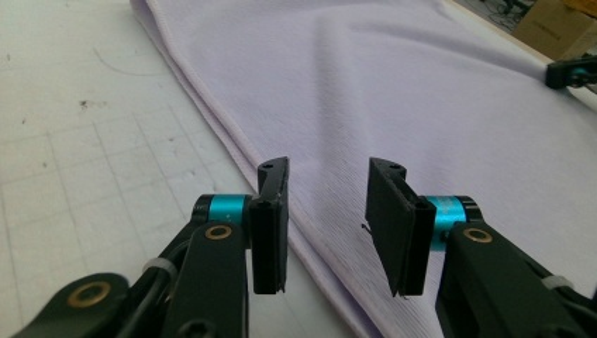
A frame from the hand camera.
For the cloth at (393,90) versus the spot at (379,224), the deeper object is the cloth at (393,90).
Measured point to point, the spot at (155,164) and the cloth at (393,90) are one hundred eighty-eight millimetres apart.
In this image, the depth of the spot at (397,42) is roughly three hundred seven millimetres.
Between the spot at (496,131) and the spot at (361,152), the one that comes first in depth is the spot at (361,152).
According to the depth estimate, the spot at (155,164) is one hundred forty-seven millimetres from the camera.
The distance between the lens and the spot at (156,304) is fifty-seven millimetres.
